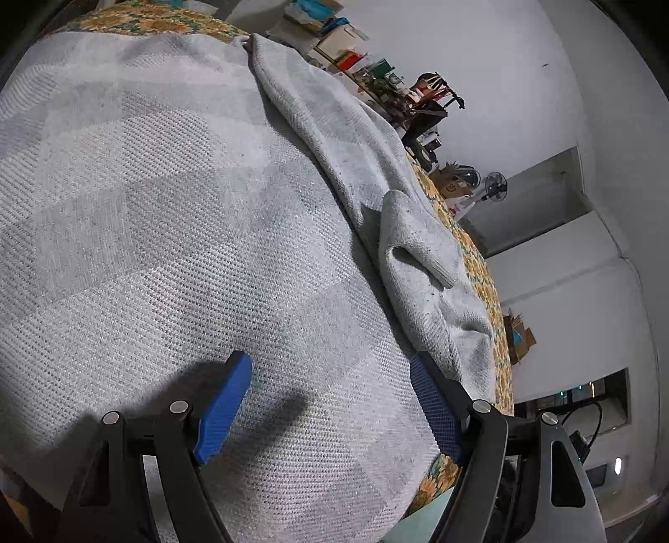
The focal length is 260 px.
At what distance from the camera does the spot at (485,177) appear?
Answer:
2.65 meters.
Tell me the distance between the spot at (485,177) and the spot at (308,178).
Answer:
3.39 meters.
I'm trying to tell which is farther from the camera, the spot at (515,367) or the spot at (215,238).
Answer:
The spot at (515,367).
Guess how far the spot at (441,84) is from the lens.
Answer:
1.44 meters.
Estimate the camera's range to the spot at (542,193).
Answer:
2.56 meters.
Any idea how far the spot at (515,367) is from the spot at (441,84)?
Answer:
3.38 meters.
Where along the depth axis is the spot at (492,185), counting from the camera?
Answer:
2.58 meters.
